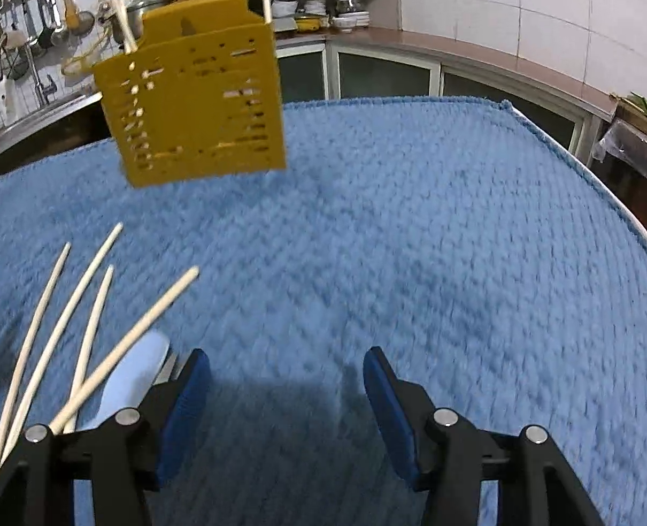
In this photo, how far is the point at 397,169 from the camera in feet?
0.906

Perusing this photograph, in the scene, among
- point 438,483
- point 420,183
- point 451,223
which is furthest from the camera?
point 420,183

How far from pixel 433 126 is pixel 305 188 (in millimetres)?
204

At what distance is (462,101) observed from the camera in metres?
0.417

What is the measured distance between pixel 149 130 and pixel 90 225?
0.098 metres

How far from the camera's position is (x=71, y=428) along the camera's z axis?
111mm

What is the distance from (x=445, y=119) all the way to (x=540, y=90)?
0.576 m

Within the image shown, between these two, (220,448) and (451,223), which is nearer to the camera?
(220,448)

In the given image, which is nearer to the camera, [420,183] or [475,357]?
[475,357]

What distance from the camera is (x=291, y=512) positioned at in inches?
3.93

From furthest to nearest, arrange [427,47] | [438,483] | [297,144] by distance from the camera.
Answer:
[427,47] > [297,144] > [438,483]

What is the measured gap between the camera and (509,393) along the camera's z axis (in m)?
0.133

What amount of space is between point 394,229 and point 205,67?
18.4 centimetres

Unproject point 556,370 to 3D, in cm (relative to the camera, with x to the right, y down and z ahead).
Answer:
(12.8, 5.6, 13.8)

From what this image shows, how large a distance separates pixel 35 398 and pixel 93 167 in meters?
0.303

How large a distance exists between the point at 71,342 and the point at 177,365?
0.254ft

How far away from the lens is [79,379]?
5.15 inches

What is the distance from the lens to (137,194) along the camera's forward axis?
0.860ft

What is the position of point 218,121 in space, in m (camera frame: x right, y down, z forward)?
(-0.082, -0.115, 0.240)

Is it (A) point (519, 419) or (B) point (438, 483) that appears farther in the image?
(A) point (519, 419)

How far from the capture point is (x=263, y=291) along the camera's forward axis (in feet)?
0.591

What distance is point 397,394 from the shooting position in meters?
0.090

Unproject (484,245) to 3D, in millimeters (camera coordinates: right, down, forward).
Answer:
(111, -12, 206)
